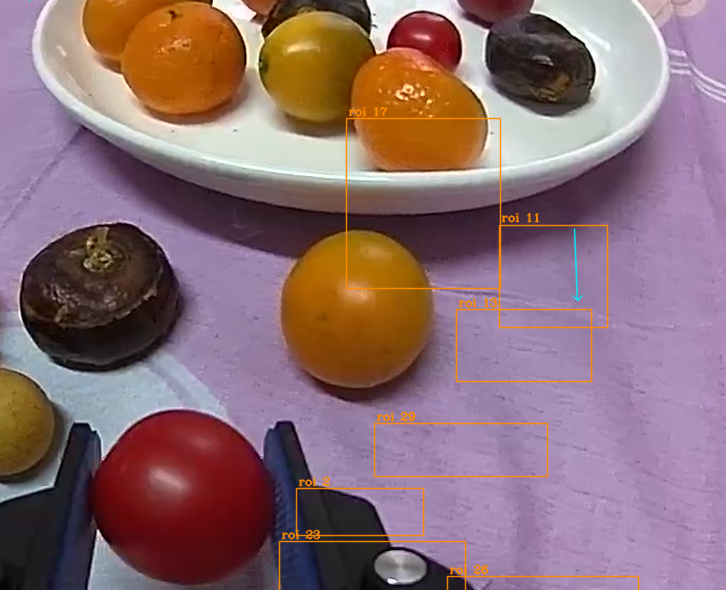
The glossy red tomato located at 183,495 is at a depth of 97 millimeters.
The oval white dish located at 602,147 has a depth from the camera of 179 millimeters.
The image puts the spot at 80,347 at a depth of 154 millimeters.
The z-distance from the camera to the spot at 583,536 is 144 millimeters.
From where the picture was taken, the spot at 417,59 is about 189 millimeters away.
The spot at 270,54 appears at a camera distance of 205 millimeters.
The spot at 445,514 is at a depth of 146 millimeters.
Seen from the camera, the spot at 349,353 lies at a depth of 152 millimeters.
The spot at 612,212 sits 214 millimeters from the camera.
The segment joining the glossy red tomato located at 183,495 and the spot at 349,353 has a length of 62 millimeters.
